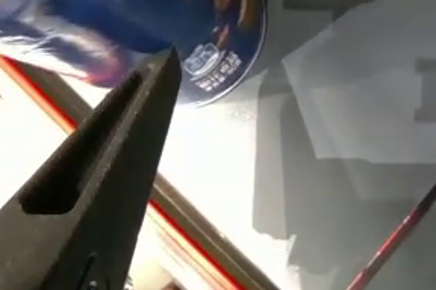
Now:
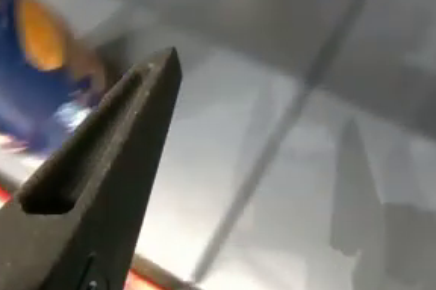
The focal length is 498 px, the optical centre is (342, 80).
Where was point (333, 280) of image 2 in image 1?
out of view
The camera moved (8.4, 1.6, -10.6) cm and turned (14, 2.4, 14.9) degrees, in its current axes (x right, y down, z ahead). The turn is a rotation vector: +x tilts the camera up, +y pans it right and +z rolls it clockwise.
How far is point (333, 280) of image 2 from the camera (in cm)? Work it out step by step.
In image 1: out of view, so can't triangulate
Estimated depth ≈ 25.2 cm
